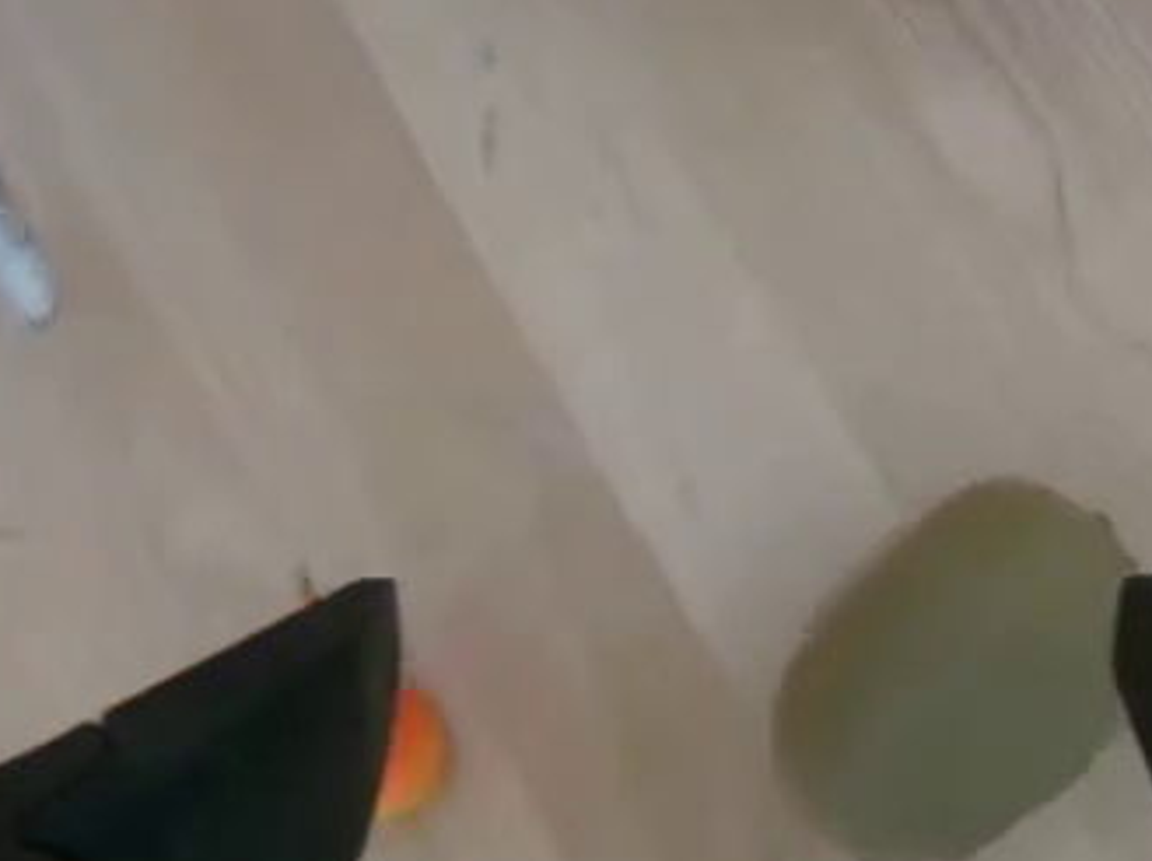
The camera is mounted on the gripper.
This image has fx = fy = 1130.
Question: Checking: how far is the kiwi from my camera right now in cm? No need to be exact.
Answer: 18

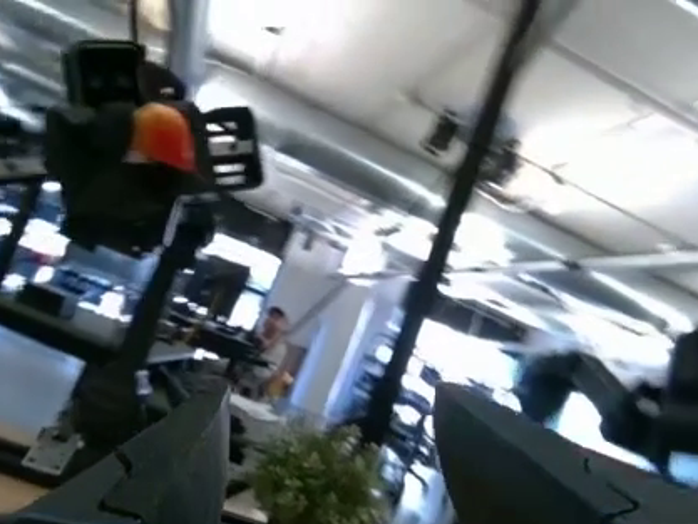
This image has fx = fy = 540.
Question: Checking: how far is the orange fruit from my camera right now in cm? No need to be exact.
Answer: 27

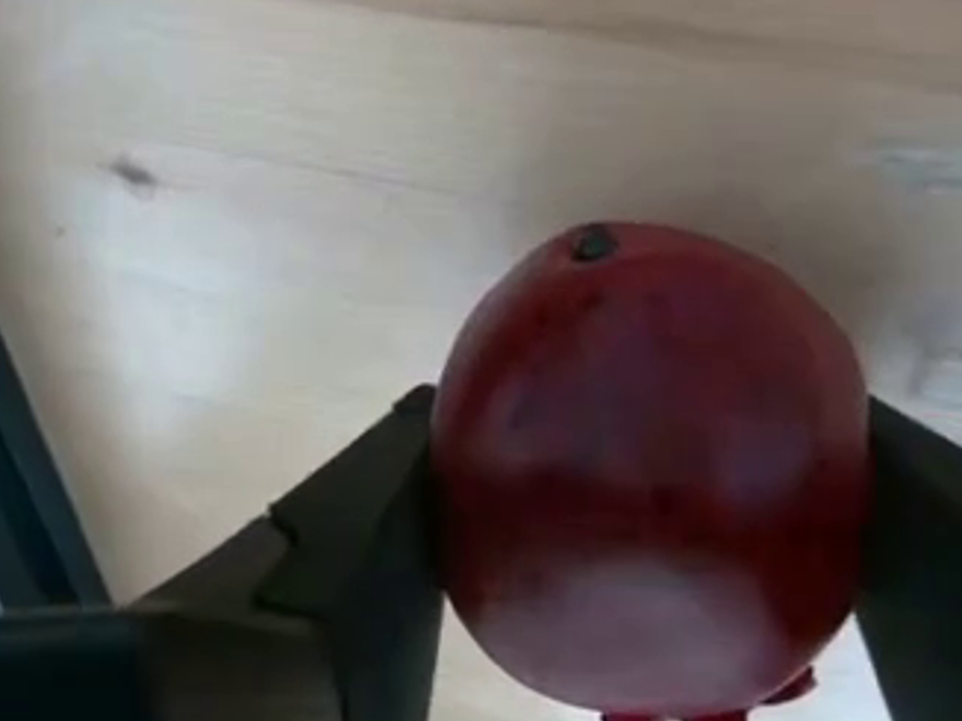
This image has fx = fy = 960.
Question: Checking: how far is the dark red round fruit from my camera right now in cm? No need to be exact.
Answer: 8

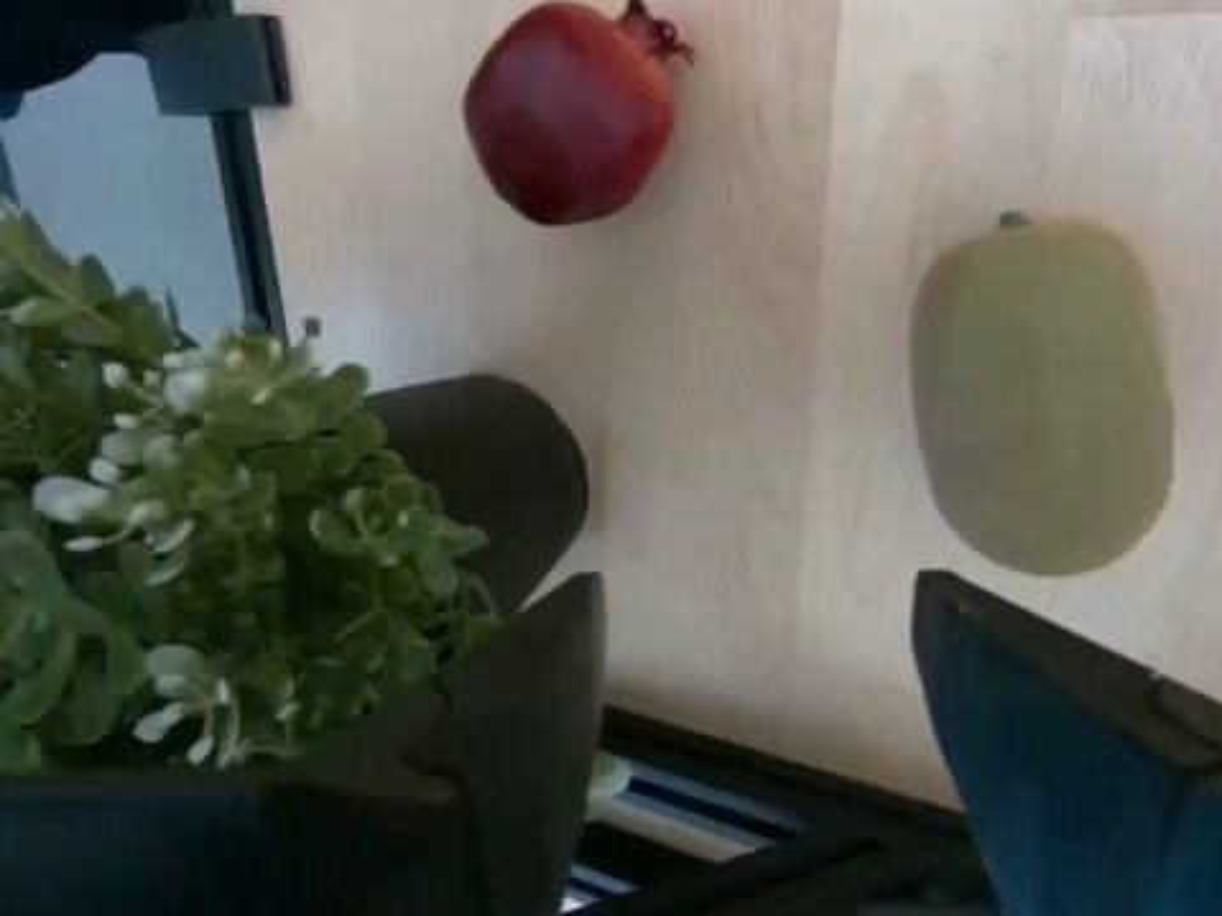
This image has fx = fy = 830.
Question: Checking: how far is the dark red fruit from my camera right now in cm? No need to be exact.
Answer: 17

